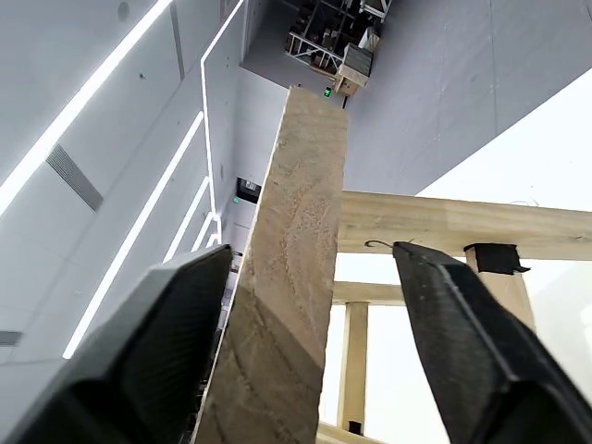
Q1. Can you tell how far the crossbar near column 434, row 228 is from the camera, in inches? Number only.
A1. 5.1

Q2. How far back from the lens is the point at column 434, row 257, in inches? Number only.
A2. 3.2

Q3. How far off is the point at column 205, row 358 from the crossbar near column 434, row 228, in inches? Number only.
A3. 4.2

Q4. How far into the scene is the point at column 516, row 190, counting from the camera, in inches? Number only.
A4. 11.1

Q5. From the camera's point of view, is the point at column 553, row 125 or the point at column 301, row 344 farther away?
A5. point at column 553, row 125

